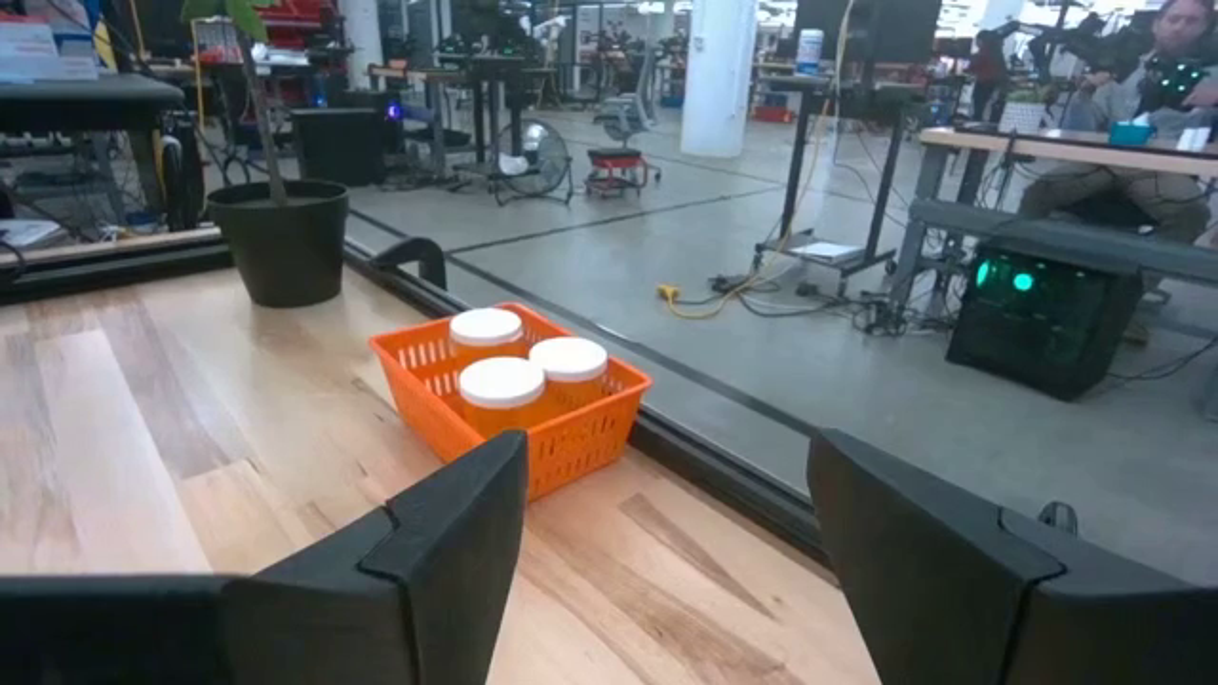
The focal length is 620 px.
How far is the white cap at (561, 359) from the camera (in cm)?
35.9
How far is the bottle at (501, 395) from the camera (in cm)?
32.1
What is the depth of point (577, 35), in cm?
483.7
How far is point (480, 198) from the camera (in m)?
4.50
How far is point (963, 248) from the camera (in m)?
2.83
